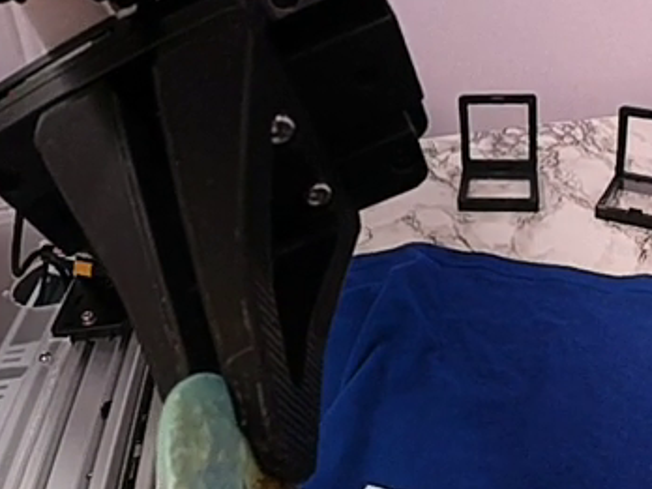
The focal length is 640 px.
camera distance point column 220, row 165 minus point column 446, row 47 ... -22.9 inches.
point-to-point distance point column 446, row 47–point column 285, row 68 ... 23.5 inches.
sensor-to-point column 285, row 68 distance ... 5.3 inches.
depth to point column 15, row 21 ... 25.0 inches.
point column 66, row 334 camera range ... 18.2 inches.
